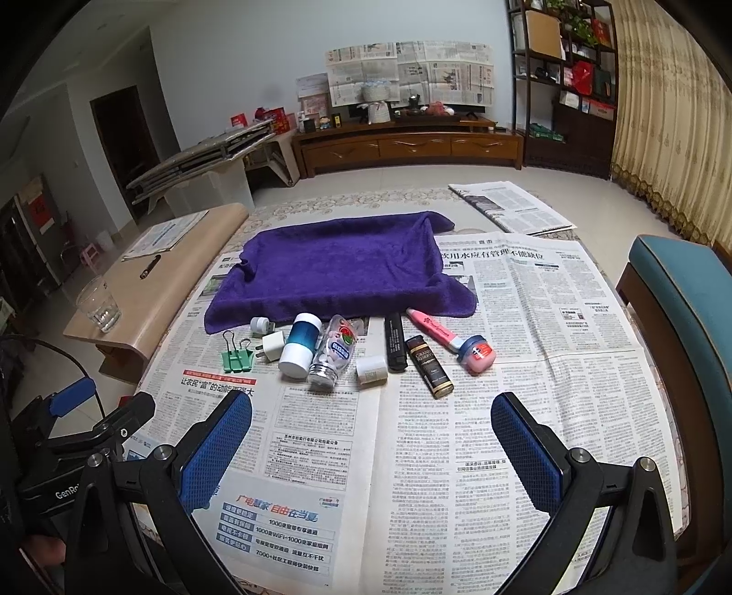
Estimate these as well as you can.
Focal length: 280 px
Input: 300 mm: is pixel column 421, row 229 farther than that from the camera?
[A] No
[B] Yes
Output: B
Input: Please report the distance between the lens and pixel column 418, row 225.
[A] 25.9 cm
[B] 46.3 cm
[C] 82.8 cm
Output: B
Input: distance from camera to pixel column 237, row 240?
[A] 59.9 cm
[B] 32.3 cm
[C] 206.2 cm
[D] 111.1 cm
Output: A
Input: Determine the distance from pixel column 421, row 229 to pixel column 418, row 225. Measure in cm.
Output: 0.7 cm
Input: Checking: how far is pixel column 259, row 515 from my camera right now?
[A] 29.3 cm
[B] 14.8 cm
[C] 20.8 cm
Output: C
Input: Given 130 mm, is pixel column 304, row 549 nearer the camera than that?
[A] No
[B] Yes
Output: A
